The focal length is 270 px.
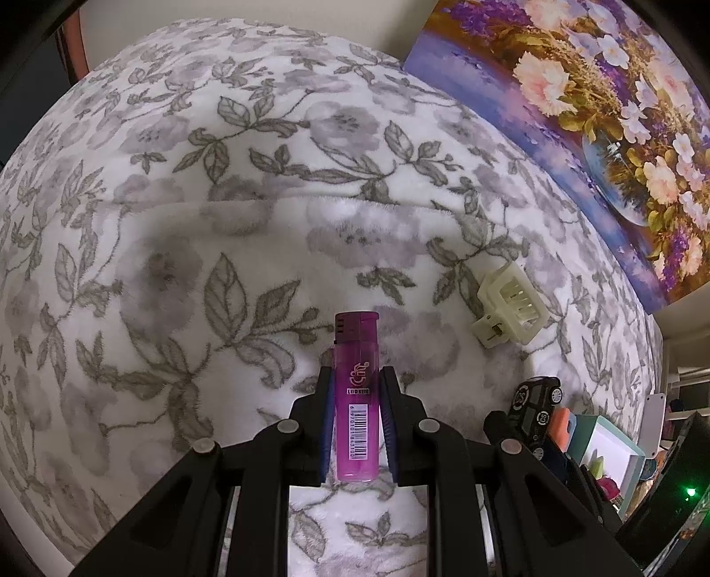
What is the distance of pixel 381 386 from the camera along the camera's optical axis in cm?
11.3

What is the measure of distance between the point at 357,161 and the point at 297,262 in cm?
9.4

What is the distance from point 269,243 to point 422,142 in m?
0.165

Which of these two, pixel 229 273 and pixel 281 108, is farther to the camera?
pixel 281 108

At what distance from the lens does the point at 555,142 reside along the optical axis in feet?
0.716

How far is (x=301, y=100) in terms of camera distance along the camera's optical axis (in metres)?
0.190

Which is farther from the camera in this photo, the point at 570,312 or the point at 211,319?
the point at 570,312

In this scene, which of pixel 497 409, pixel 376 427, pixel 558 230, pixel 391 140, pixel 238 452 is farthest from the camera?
pixel 558 230

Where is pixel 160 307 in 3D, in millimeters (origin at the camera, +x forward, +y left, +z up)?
(130, 113, -1)

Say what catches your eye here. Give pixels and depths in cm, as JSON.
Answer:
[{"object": "purple lighter", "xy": [357, 391], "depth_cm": 11.5}]

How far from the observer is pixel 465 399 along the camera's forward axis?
16.2cm

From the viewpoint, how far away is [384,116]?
0.672 feet

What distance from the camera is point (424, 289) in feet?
0.564

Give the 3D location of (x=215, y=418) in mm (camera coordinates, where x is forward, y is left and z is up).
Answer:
(126, 76, -62)

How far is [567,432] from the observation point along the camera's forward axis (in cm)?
15.8

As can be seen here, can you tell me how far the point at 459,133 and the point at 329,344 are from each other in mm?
246

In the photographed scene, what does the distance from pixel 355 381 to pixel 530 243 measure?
18.8 centimetres

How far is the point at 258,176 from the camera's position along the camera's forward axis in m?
0.163
